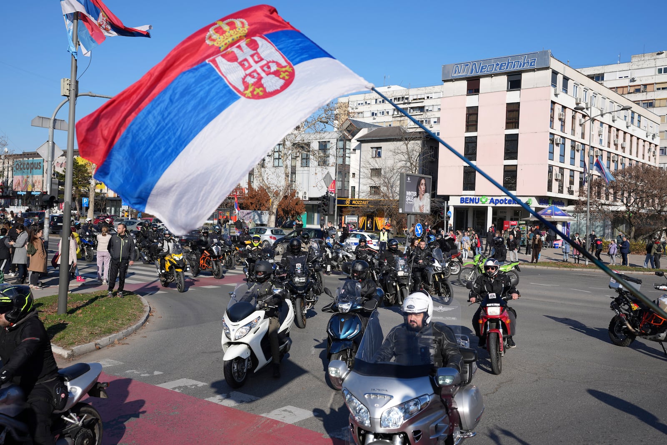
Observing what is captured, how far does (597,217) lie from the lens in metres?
45.4

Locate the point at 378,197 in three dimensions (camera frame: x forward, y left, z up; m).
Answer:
(55.31, -4.60, 2.61)

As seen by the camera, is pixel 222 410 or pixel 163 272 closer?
pixel 222 410

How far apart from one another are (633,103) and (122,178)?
7448cm

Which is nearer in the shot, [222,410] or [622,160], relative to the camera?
[222,410]

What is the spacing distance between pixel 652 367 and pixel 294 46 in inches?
295

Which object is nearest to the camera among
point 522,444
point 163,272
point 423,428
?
point 423,428

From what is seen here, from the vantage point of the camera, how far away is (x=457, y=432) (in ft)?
14.4

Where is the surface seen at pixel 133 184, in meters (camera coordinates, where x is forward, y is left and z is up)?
(3.80, 1.41, 0.27)

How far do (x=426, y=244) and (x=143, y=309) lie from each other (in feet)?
31.5

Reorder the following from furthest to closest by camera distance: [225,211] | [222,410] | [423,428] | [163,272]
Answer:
1. [225,211]
2. [163,272]
3. [222,410]
4. [423,428]

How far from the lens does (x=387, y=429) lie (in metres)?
3.86

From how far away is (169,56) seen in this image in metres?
4.04

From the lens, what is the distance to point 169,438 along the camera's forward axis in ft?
17.4

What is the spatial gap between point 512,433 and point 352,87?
384 centimetres

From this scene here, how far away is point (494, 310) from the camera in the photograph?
7.88 meters

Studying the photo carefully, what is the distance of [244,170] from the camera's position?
3691 millimetres

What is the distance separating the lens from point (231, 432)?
5465 millimetres

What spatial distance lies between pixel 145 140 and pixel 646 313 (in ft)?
29.0

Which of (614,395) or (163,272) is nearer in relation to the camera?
(614,395)

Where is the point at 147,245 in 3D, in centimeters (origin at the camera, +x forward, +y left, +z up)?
(2405, 831, -101)

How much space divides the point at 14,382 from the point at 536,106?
1920 inches

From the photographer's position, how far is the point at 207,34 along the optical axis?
4102 millimetres
